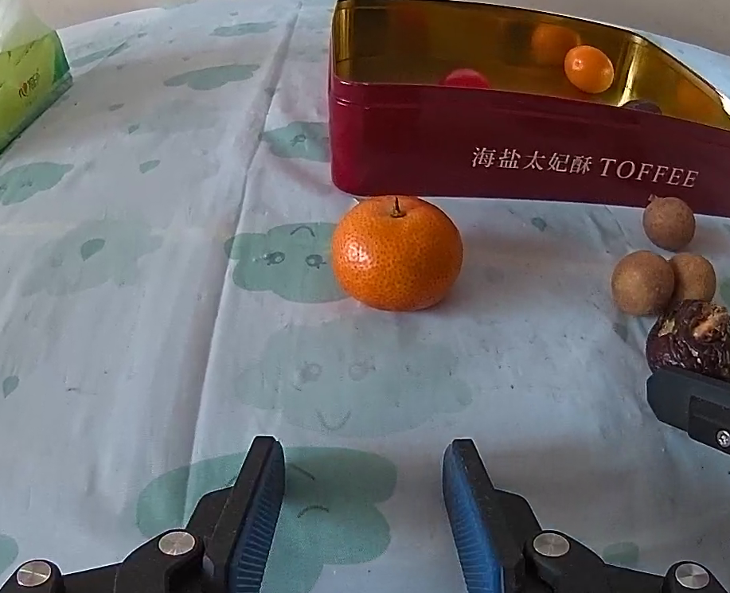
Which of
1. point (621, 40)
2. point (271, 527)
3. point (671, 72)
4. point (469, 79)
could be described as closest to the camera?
point (271, 527)

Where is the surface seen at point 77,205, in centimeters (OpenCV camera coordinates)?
(-14.1, -4.6, 20.8)

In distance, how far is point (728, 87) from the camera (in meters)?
0.40

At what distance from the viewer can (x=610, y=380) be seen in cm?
14.5

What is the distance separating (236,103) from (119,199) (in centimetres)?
10.6

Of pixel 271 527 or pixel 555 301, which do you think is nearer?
pixel 271 527

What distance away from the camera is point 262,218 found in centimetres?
19.8

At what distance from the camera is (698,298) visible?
0.482 ft

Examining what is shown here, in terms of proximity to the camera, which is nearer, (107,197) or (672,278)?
(672,278)

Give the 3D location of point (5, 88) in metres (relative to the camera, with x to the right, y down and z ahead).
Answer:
(-0.245, -0.147, 0.246)

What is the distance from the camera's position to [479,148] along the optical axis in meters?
0.19

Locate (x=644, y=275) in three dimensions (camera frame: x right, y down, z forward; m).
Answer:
(0.097, -0.008, 0.151)

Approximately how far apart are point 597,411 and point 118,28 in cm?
58.5

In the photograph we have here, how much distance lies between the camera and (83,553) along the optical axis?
10.3cm

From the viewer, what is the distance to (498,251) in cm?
18.6

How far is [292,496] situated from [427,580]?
0.04 meters

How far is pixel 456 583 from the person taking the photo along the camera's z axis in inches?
4.08

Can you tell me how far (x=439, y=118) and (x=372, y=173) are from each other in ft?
0.12

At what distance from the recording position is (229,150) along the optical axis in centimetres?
23.8

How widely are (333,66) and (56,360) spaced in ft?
0.52

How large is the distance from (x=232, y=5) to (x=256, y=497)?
537 millimetres

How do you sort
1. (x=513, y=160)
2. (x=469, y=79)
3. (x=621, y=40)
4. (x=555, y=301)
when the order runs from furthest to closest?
(x=621, y=40) > (x=469, y=79) > (x=513, y=160) > (x=555, y=301)

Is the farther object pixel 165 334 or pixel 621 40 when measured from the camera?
pixel 621 40
